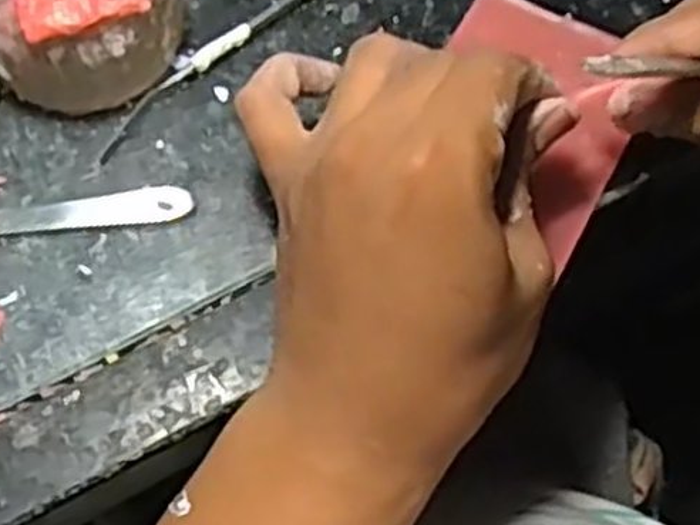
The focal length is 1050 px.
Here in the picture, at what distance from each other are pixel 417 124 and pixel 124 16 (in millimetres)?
116

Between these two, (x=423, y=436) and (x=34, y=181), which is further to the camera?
(x=34, y=181)

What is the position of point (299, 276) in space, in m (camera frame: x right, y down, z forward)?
(-0.015, 0.004, 0.311)

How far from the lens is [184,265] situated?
356 millimetres

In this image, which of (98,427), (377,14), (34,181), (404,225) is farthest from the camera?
(377,14)

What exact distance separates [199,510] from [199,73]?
165 millimetres

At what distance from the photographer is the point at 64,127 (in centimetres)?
37.4

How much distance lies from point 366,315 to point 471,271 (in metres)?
0.031

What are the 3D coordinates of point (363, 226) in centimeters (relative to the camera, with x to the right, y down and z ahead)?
(0.3, -1.0, 28.9)

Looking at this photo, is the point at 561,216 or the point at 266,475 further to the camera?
the point at 561,216

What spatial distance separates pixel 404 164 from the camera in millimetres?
282

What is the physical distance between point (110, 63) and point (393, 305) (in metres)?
0.139

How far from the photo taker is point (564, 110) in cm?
33.1

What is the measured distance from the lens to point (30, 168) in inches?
14.46

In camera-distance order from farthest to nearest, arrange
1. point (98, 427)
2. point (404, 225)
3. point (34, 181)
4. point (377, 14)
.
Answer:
1. point (377, 14)
2. point (34, 181)
3. point (98, 427)
4. point (404, 225)

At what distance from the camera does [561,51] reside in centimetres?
40.0

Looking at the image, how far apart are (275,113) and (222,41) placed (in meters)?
0.073

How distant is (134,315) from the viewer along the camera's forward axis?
13.68 inches

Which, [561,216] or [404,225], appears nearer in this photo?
[404,225]

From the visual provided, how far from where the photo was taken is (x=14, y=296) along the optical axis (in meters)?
0.344

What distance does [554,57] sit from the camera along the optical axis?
40.0 cm

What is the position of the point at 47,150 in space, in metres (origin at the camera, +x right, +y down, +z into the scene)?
(-0.109, -0.041, 0.370)

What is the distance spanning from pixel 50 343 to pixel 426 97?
0.146 metres
